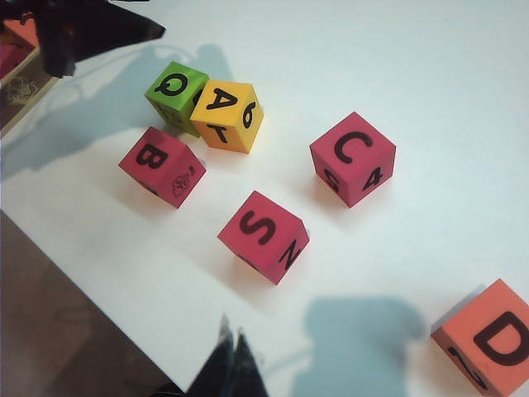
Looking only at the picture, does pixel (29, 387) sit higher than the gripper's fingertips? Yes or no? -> No.
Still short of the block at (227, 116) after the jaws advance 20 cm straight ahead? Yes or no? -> yes
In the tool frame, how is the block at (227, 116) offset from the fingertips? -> Move the gripper 0.037 m left, 0.040 m down and 0.283 m forward.
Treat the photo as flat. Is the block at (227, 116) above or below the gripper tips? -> In the photo, the block at (227, 116) is above the gripper tips.
